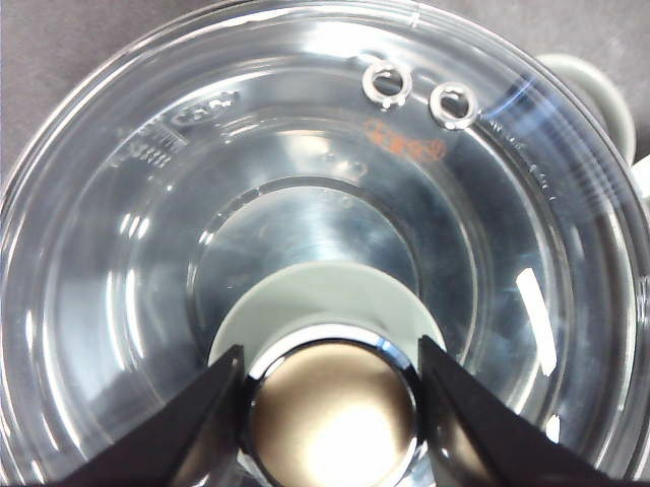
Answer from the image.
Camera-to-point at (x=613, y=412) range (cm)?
17.2 centimetres

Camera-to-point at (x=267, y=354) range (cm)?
9.0 centimetres

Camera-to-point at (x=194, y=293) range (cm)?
25.6 centimetres

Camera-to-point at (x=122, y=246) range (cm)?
21.4 centimetres

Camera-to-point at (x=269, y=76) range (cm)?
17.5 centimetres

